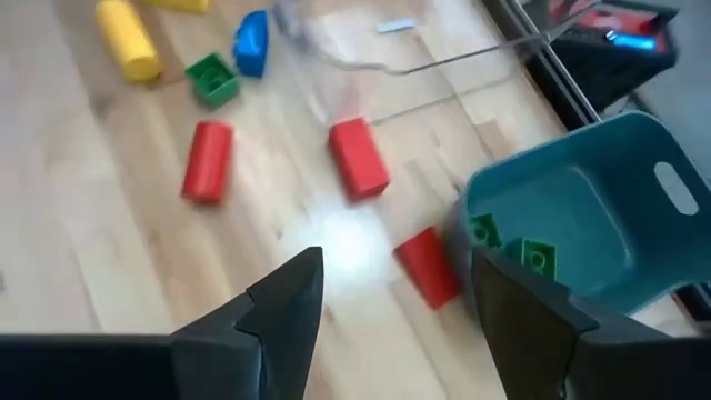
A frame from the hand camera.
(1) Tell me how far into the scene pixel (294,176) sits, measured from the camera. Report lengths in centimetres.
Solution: 31.0 centimetres.
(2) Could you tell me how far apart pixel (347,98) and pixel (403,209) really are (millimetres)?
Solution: 117 millimetres.
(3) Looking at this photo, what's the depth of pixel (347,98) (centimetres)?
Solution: 34.0 centimetres.
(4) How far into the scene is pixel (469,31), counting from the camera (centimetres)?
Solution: 39.1 centimetres.
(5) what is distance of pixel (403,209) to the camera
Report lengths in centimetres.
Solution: 31.9 centimetres.
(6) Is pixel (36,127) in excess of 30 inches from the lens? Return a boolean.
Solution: False
